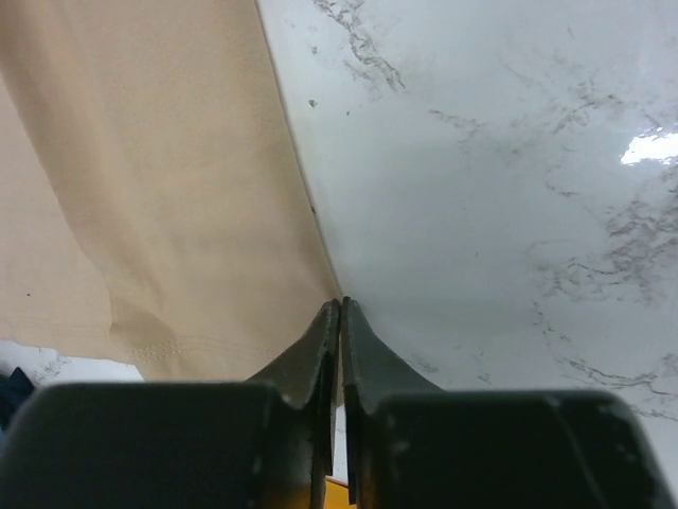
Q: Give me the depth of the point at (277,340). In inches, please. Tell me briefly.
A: The depth at the point at (277,340) is 7 inches.
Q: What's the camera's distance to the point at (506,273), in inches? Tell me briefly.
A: The point at (506,273) is at a depth of 5 inches.
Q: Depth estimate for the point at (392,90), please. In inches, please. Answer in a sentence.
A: From the viewpoint of this photo, the point at (392,90) is 5 inches away.
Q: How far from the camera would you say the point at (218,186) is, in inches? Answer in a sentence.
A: The range from the camera to the point at (218,186) is 6 inches.
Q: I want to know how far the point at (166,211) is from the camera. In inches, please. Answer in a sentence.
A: Along the camera's viewing axis, the point at (166,211) is 7 inches out.
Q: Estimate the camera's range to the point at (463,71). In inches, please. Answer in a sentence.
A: The distance between the lens and the point at (463,71) is 4 inches.
